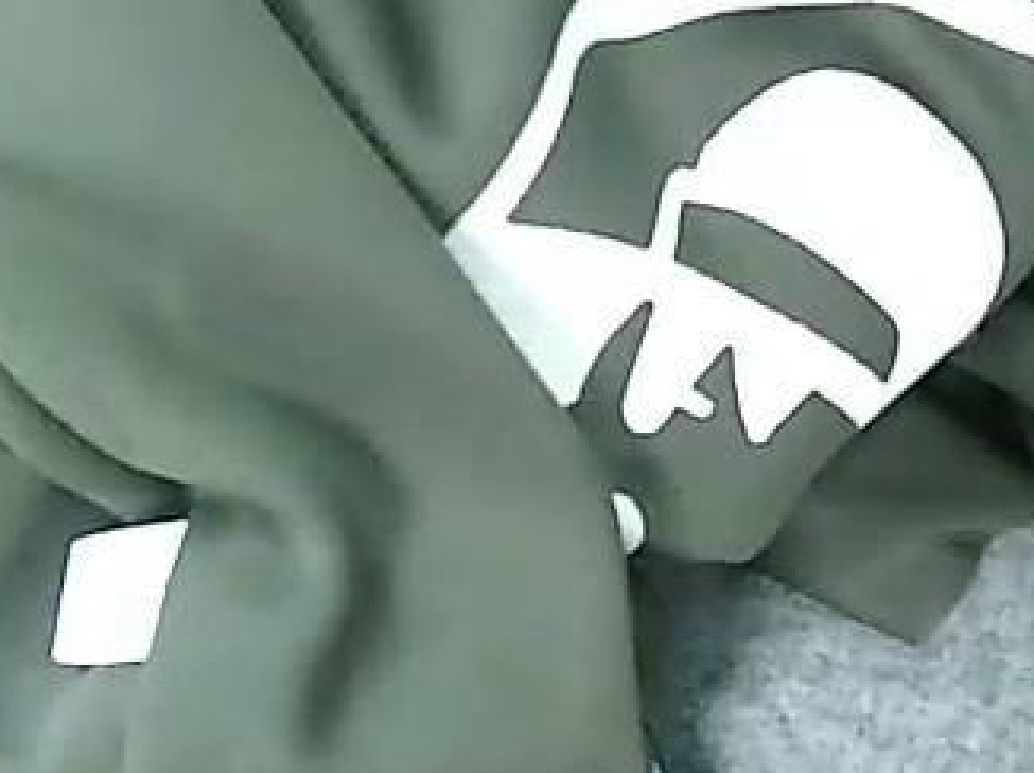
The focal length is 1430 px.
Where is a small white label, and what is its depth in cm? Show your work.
Position in the image: (122, 571)
Endpoints: (97, 666), (131, 527)
Apparent span = sqrt((131 - 97)^2 + (666 - 527)^2) = 143 px
Physical span ≈ 1.4 cm
Distance = focal length * physical span / apparent span = 1430 * 1.4 / 143 = 14.0 cm
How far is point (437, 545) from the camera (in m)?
0.150
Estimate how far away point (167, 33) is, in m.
0.127
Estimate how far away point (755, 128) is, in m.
0.154
